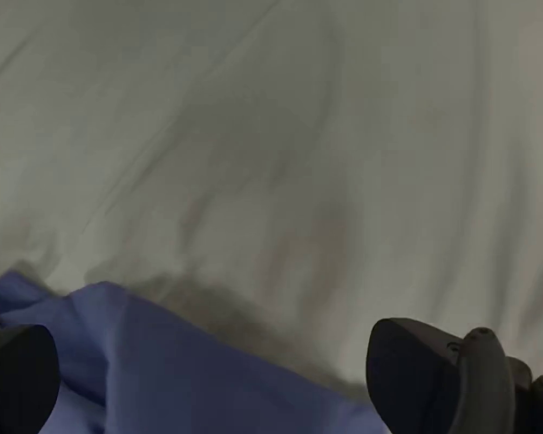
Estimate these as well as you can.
In camera coordinates, the spot at pixel (150, 52) has a depth of 22.1 centimeters.
The spot at pixel (448, 141) is at a depth of 19.7 centimeters.
Depth comparison of the spot at pixel (282, 390) and the spot at pixel (401, 192): the farther is the spot at pixel (401, 192).
The depth of the spot at pixel (474, 138) is 20.0 centimeters.
